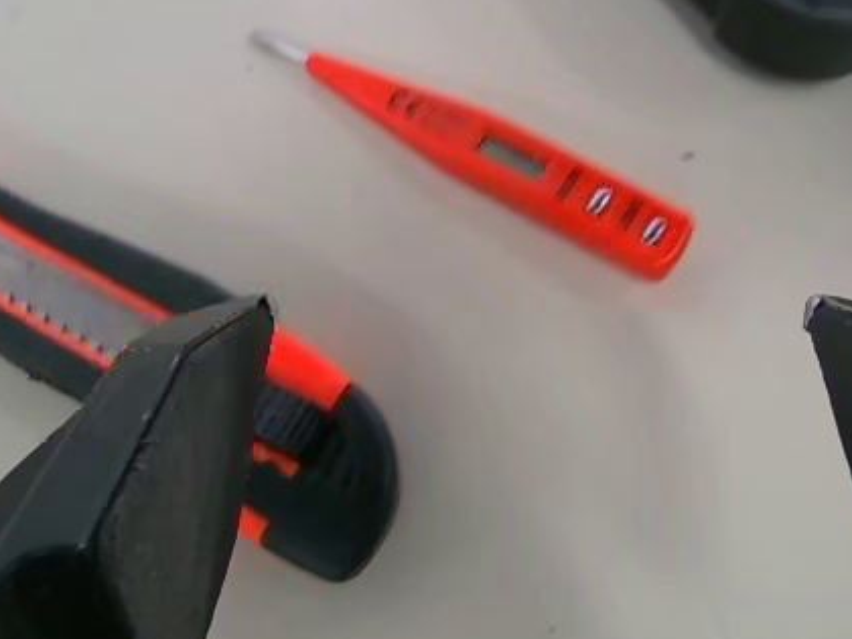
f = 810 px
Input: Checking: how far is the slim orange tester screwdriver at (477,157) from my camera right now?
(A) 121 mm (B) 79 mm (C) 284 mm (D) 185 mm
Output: (D)
